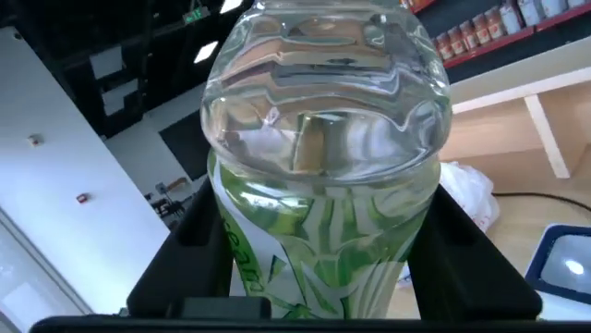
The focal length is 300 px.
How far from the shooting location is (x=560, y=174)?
0.448 m

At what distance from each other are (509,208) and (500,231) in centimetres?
5.2

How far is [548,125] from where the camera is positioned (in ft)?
1.372

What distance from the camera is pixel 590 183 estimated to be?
414 millimetres

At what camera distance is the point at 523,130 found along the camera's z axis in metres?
0.556

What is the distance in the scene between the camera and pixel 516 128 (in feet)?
1.843

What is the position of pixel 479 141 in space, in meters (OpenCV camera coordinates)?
(0.395, -0.056, 0.639)

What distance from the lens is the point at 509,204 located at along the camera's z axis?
471mm

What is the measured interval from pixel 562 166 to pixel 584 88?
0.410 ft

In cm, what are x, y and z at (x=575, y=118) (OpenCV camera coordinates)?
(42.4, -7.3, 45.1)

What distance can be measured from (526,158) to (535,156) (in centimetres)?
1.3

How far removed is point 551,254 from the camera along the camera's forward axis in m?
0.278

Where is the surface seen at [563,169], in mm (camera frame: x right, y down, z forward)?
(396, 4, 440)

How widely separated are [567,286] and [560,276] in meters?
0.011

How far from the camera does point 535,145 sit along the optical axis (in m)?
0.552

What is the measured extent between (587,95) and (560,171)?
0.122m

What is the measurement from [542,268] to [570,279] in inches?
0.83

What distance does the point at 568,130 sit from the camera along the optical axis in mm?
438
